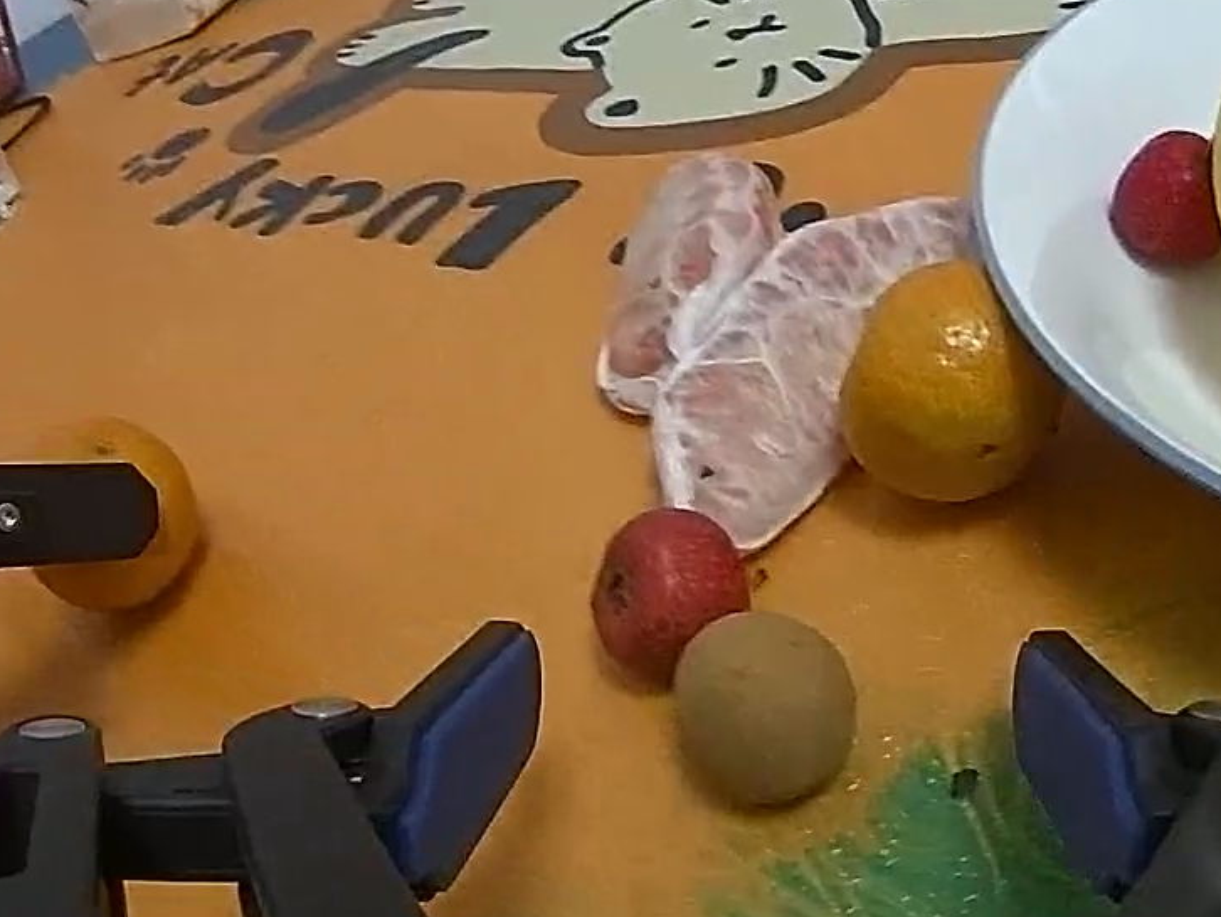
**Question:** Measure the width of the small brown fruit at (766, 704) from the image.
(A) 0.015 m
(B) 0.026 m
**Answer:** B

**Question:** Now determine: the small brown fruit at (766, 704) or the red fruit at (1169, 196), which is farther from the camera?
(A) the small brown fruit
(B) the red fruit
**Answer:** B

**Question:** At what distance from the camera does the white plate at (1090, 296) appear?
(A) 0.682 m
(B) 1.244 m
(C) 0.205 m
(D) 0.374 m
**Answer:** C

